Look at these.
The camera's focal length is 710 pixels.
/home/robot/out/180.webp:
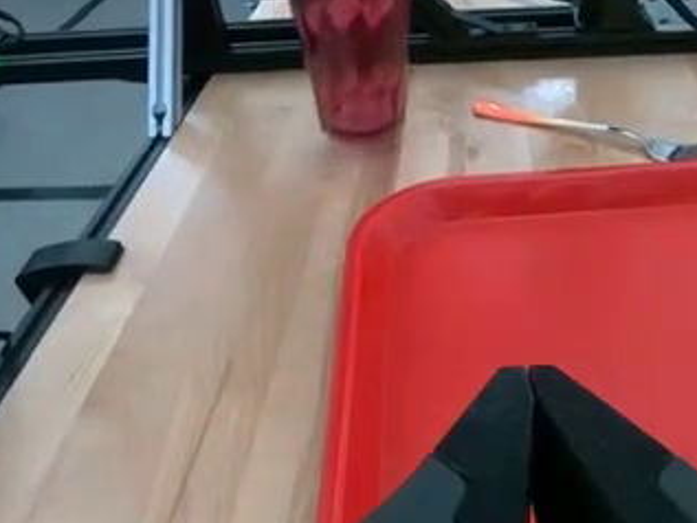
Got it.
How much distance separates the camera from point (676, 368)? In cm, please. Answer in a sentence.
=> The distance from the camera to point (676, 368) comes out to 31.8 cm.
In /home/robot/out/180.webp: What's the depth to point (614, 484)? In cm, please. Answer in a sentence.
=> From where the picture was taken, point (614, 484) is about 6.4 cm away.
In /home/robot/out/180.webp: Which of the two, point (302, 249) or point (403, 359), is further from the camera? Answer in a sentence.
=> As for point (302, 249) and point (403, 359), the farther away is point (302, 249).
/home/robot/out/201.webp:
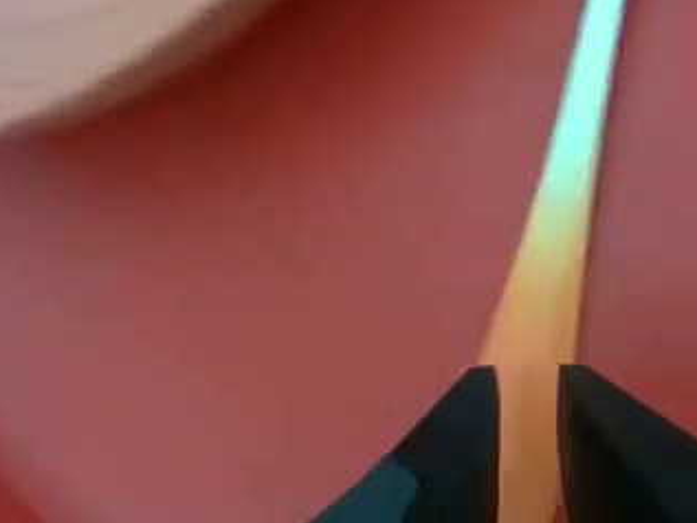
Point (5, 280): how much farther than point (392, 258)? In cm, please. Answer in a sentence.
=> With point (392, 258) set to zero depth, point (5, 280) sits at 4.6 cm.
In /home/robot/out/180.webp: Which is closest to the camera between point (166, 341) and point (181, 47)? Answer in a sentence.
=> Of point (166, 341) and point (181, 47), the lower depth value goes to point (166, 341).
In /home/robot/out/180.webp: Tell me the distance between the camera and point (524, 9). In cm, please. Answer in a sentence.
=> The distance from the camera to point (524, 9) comes out to 63.2 cm.
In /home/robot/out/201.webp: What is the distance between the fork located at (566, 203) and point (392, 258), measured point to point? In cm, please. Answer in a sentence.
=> In the real scene, the fork located at (566, 203) and point (392, 258) are separated by 3.5 cm, point to point.
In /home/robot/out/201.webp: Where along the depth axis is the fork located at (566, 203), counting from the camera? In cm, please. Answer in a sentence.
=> Relative to the camera, the fork located at (566, 203) sits at a depth of 12.6 cm.
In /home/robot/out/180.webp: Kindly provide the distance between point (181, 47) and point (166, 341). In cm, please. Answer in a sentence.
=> Point (166, 341) lies at a distance from point (181, 47) of about 30.4 cm.
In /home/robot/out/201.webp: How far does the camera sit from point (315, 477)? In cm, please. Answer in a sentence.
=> From where the picture was taken, point (315, 477) is about 14.0 cm away.
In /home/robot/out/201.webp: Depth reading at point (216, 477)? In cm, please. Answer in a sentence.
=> Point (216, 477) appears at a camera distance of 15.0 cm.
